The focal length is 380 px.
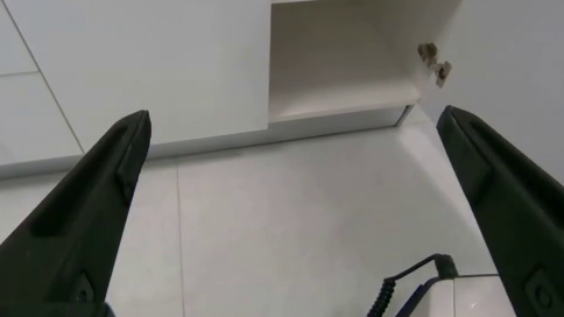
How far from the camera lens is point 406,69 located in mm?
937

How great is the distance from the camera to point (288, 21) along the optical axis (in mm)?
1059

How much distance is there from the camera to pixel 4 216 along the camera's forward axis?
31.39 inches

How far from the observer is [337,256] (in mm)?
781

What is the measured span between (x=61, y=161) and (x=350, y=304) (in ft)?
2.218

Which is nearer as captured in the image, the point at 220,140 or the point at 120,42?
the point at 120,42

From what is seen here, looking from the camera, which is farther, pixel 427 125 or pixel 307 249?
pixel 427 125

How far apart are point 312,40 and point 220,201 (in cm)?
49.0

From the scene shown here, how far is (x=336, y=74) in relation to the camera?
3.081 feet

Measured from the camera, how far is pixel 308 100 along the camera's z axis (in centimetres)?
88.0

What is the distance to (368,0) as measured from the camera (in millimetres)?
1023

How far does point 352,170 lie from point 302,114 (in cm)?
18.3

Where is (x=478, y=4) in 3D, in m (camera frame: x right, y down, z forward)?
(0.355, -0.279, 0.696)

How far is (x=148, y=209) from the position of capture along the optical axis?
0.825 meters

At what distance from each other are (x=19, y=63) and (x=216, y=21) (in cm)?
32.6

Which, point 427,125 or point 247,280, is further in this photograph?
point 427,125

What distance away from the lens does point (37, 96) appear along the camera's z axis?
0.656 m

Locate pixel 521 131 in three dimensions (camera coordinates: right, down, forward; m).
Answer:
(0.422, -0.049, 0.688)

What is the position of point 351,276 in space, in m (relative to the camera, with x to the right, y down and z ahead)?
(0.134, 0.229, 0.757)

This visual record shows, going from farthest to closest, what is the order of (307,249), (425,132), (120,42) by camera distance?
(425,132)
(307,249)
(120,42)

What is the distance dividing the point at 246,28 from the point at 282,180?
1.197ft

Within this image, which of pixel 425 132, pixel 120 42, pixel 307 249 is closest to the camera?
pixel 120 42

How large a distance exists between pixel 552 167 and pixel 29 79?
2.928 ft
